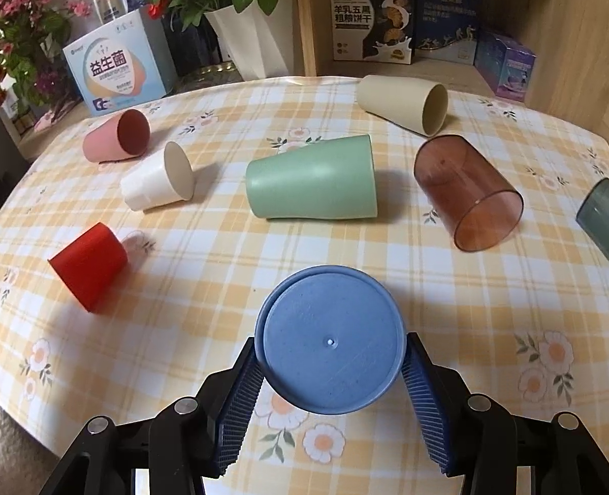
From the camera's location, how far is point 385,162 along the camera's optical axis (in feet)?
1.064

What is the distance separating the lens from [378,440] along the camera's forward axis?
0.165 meters

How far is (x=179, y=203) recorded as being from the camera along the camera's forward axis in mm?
321

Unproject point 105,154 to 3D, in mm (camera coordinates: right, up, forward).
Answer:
(-294, 140, 382)

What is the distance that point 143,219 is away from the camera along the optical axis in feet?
1.029

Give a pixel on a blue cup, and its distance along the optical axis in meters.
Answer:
[331, 338], 0.099 meters

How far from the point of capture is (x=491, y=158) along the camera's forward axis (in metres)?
0.322

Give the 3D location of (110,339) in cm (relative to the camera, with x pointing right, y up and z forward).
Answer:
(-17.1, -7.6, 22.8)

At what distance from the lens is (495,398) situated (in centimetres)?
16.7

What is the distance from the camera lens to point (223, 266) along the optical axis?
26.1 centimetres

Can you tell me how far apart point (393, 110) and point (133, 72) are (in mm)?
595

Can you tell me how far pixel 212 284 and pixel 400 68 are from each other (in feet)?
1.907

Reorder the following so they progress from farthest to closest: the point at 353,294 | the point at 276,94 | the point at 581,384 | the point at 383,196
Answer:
the point at 276,94 > the point at 383,196 > the point at 581,384 > the point at 353,294

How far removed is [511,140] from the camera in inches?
13.62

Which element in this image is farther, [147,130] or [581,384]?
[147,130]

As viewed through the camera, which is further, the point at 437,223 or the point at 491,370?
the point at 437,223

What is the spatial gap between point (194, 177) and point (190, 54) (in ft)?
1.749

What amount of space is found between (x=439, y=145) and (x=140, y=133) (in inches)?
15.64
